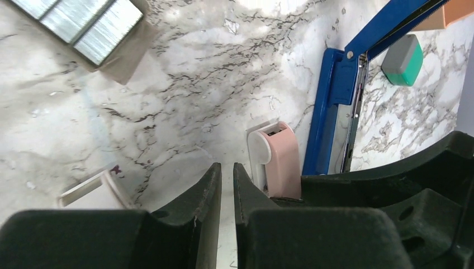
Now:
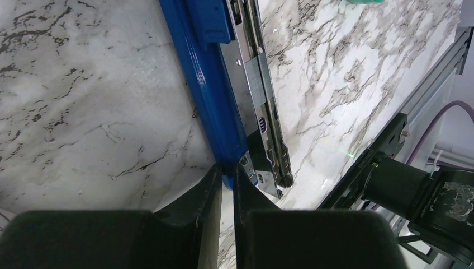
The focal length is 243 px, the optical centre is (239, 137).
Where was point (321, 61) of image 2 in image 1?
[369, 112]
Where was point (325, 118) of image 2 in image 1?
[363, 155]
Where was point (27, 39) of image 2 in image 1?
[267, 45]
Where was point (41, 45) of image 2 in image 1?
[269, 49]
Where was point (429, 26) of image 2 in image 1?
[435, 119]
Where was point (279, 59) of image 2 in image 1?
hidden
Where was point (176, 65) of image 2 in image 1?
[307, 80]
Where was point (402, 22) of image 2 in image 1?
[418, 109]
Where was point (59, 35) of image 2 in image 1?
[276, 47]
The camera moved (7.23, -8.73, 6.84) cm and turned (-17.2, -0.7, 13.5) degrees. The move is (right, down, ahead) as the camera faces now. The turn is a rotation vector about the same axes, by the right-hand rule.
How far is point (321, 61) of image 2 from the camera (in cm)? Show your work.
Same point in image 1: (369, 112)
Lens distortion: small
With the camera's turn undone = (369, 112) rotated by (17.2, 0.7, -13.5) degrees = (367, -1)
Disparity in y = -1 - 61 = -62 px
Pixels from centre = -1 - 137 = -138 px
Depth = (focal length · move down - pixels from centre · move ahead) / disparity = (243 · (-8.73) - (-138) · 6.84) / (-62) = (-2121.39 - (-943.92)) / (-62) = -1177.47 / (-62) = 19.0 cm
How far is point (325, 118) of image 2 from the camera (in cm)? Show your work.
Same point in image 1: (363, 155)
Lens distortion: small
With the camera's turn undone = (363, 155) rotated by (17.2, 0.7, -13.5) degrees = (364, 50)
Disparity in y = 50 - 118 = -68 px
Pixels from centre = 50 - 137 = -87 px
Depth = (focal length · move down - pixels from centre · move ahead) / disparity = (243 · (-8.73) - (-87) · 6.84) / (-68) = (-2121.39 - (-595.08)) / (-68) = -1526.31 / (-68) = 22.4 cm
